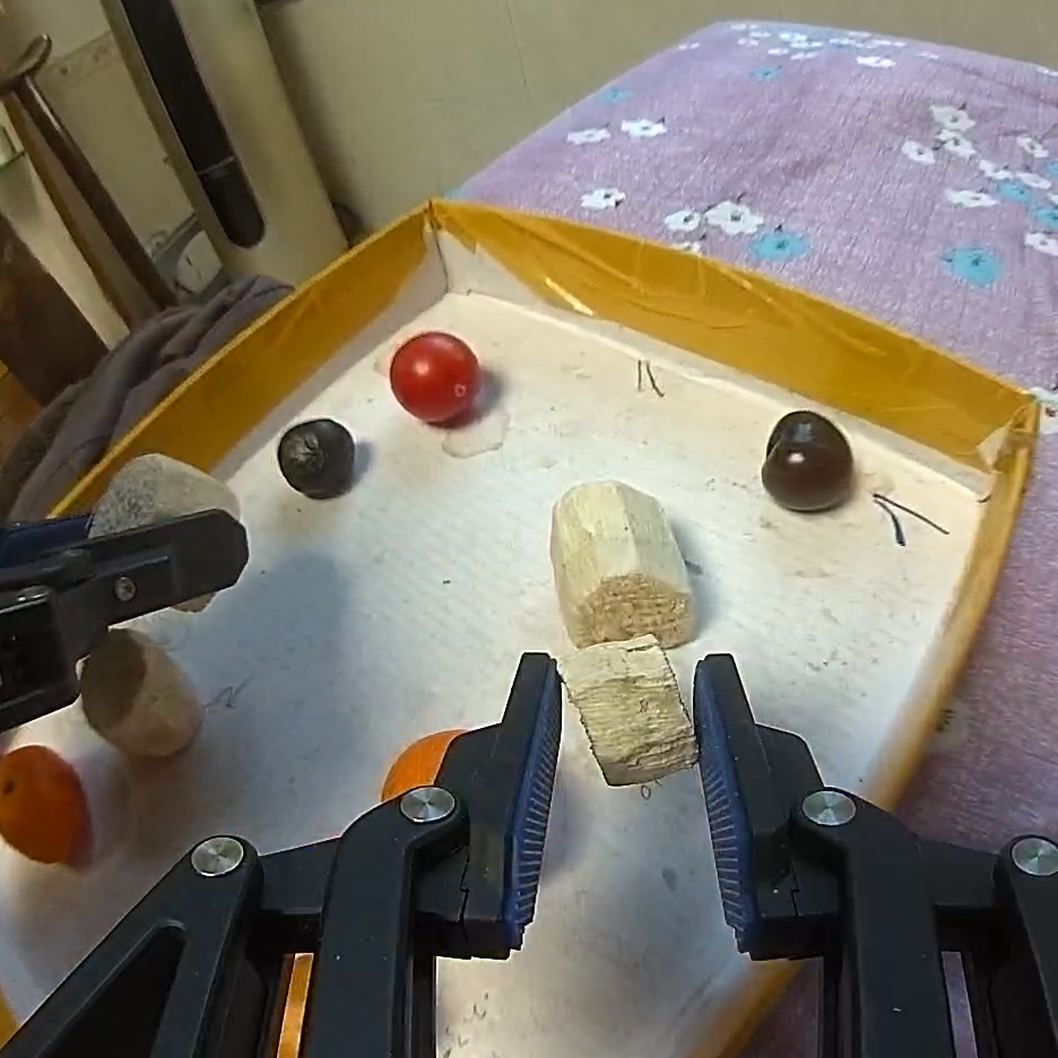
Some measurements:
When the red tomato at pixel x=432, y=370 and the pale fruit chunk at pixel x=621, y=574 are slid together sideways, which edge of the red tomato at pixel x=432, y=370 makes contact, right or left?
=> right
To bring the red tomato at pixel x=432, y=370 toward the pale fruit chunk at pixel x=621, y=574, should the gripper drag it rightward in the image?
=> yes
